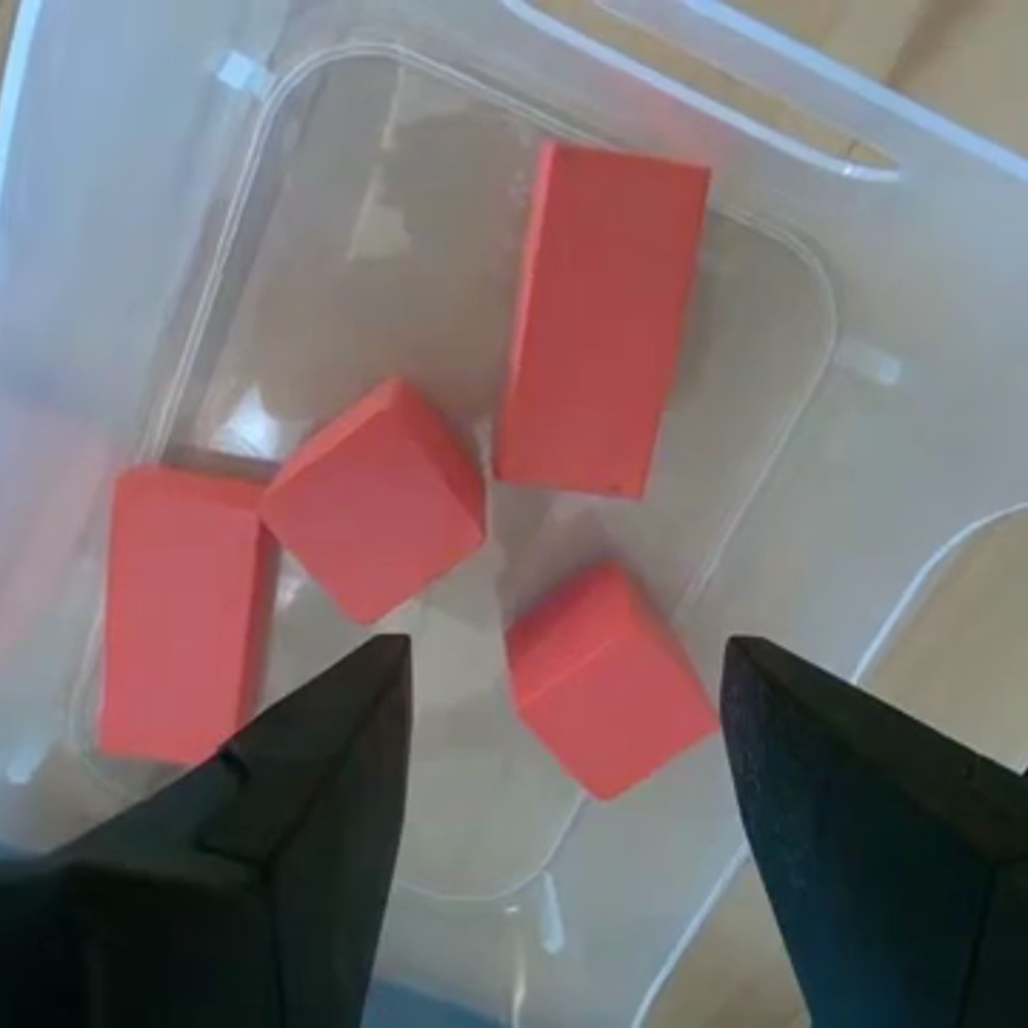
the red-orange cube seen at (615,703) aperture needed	3.2 centimeters.
